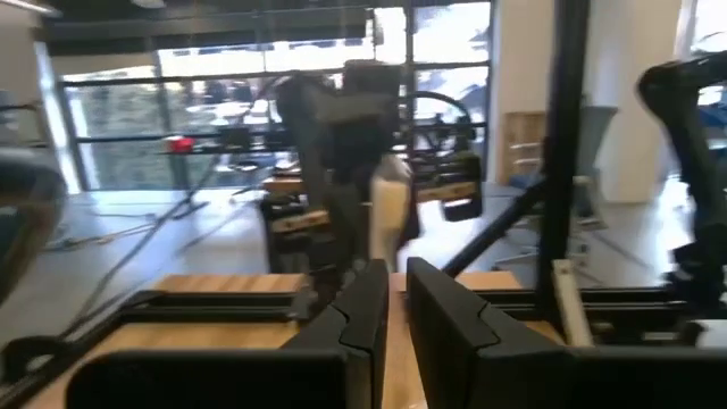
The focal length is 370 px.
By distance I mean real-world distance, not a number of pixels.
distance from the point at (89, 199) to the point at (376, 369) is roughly 18.8 ft
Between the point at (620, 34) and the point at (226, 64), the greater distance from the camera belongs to the point at (226, 64).
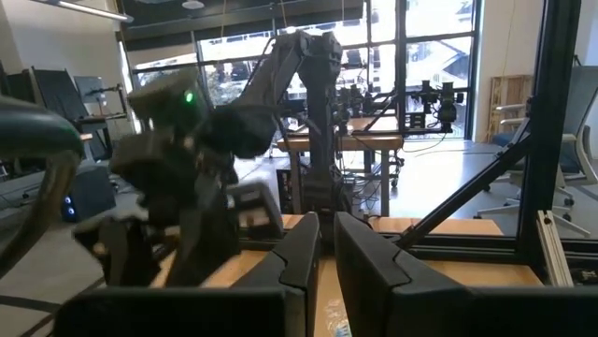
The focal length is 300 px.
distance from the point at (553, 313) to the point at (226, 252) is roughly 0.8 ft
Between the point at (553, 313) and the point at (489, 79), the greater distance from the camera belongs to the point at (489, 79).
